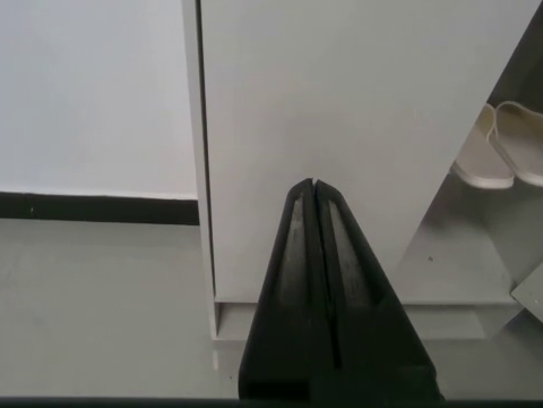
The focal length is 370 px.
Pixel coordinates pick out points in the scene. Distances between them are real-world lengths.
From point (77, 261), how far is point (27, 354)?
0.145m

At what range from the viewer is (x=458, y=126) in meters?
0.262

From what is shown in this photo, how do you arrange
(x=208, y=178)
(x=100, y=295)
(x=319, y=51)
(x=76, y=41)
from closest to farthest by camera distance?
(x=319, y=51) < (x=208, y=178) < (x=76, y=41) < (x=100, y=295)

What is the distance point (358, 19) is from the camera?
8.12 inches

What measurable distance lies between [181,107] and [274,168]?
272mm

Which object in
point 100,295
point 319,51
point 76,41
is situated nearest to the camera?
point 319,51

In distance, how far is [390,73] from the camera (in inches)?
9.05

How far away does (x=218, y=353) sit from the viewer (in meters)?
0.505

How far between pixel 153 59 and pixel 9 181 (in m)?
0.326

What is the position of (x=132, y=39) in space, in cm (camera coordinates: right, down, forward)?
(-16.0, -19.1, 43.8)

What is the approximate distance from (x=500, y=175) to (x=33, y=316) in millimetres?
603

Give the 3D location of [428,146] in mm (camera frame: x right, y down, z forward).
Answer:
(117, -43, 274)

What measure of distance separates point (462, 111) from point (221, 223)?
203 millimetres

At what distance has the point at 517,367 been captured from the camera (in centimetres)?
52.1

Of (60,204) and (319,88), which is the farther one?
(60,204)

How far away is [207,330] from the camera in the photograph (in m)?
0.526

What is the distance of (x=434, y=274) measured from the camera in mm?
485

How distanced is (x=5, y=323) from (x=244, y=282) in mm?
365

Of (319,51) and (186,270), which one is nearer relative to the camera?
(319,51)

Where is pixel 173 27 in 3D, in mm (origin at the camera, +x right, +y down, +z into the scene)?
(-112, -201, 431)

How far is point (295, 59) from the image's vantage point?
0.221m

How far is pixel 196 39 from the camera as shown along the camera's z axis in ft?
0.677

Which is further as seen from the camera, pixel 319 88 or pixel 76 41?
pixel 76 41
